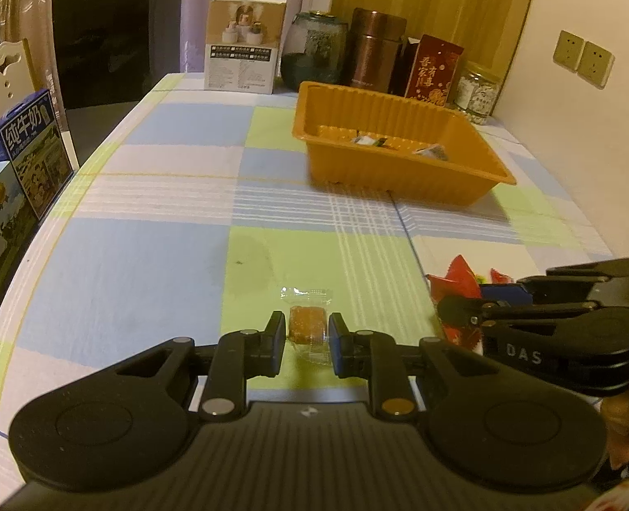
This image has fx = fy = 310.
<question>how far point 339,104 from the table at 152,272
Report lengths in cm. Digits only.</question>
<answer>36.5</answer>
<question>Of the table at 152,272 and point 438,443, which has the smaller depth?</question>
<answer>point 438,443</answer>
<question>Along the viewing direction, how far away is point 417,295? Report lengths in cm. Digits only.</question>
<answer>25.8</answer>
